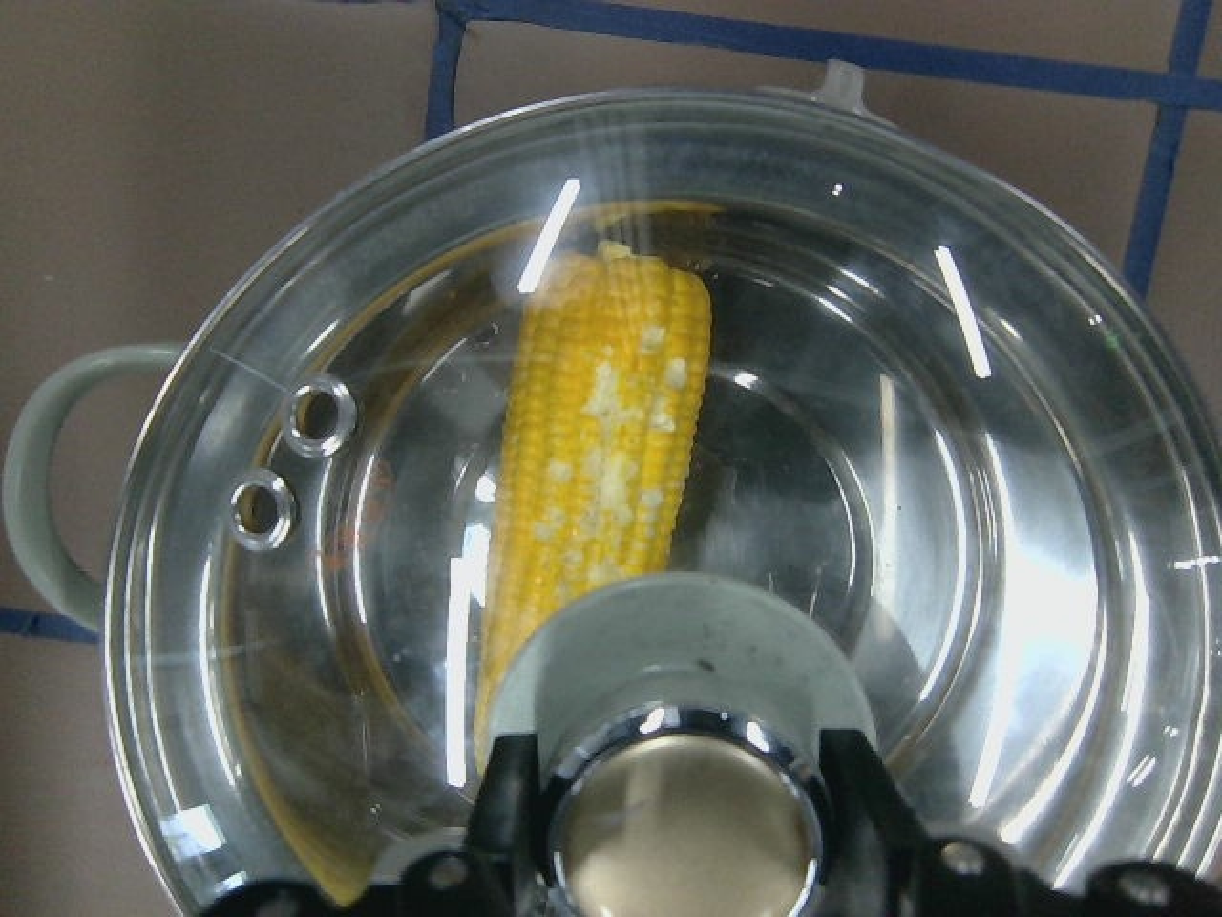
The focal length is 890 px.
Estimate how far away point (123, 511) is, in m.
0.18
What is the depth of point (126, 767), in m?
0.18
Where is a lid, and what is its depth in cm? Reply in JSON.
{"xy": [951, 453], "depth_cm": 24.9}
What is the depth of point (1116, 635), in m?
0.20
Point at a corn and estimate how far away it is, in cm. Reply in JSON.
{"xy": [613, 352], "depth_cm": 21.7}
